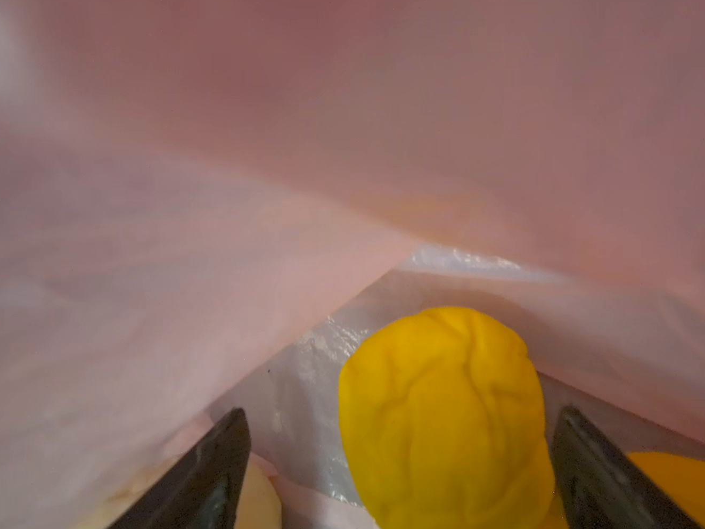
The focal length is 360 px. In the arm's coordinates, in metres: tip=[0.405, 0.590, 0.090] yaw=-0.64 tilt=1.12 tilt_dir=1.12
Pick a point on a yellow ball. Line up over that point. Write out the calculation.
Yellow ball: pixel (443, 415)
Where the gripper would land: (391, 432)
Gap right in the picture ~ 0.015 m
Gap up in the picture ~ 0.002 m
Picture right, in the arm's axes = (cos(yaw), sin(yaw)) = (cos(-0.64), sin(-0.64)) = (0.802, -0.597)
Picture up, in the arm's axes = (-sin(yaw), cos(yaw)) = (0.597, 0.802)
Move = gap right * picture right + gap up * picture up = 0.015 * (0.802, -0.597) + 0.002 * (0.597, 0.802) = (0.013, -0.007) m
Goal = tip + move = (0.405, 0.590) + (0.013, -0.007) = (0.418, 0.583) m
Length of the move = sqrt(0.013**2 + (-0.007)**2) = 0.015 m
Lined up before the move (within 0.02 m)? 0.015 < 0.02, so yes
